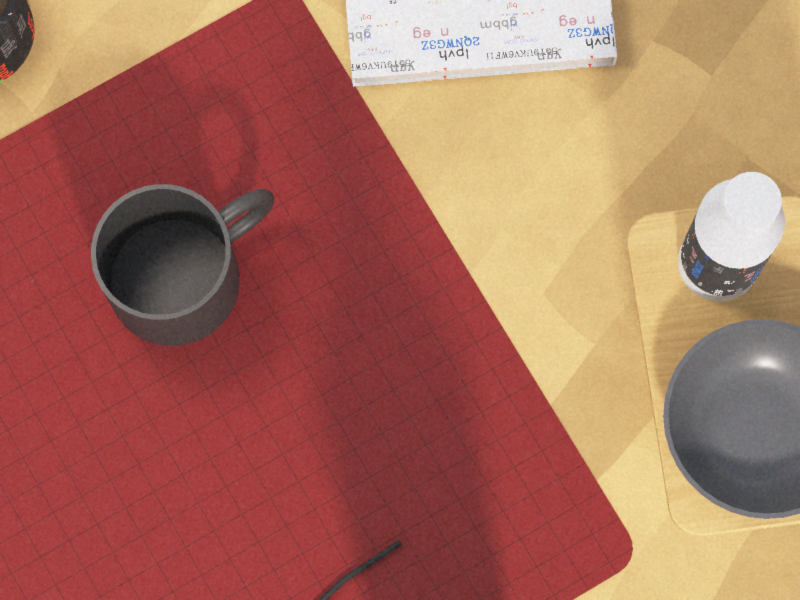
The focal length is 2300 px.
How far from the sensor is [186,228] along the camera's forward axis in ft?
4.762

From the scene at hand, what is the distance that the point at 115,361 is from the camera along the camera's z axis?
1.437m

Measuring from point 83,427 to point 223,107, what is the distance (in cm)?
22.4

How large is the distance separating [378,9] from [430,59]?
4.7 cm

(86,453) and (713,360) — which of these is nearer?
(713,360)

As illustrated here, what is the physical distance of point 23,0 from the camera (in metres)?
1.440

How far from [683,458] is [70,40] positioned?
49.6 centimetres

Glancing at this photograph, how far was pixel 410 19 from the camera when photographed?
146.9 cm

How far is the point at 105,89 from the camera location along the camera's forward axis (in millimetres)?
1477

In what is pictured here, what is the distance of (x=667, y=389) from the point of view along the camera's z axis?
1278 millimetres

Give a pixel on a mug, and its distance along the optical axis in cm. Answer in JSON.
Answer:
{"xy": [172, 260], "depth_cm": 144.7}

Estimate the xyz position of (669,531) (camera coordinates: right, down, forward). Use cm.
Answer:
(16.6, 14.2, 141.2)

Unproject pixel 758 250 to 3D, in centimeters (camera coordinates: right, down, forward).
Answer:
(19.0, -2.6, 122.1)

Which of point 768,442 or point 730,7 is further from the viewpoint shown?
point 730,7

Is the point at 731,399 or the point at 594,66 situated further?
the point at 594,66

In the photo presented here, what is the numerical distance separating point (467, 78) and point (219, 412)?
0.268 metres

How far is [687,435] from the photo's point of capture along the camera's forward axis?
4.229 feet

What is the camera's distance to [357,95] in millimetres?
1475

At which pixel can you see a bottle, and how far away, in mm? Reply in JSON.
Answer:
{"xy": [732, 237], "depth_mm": 1212}
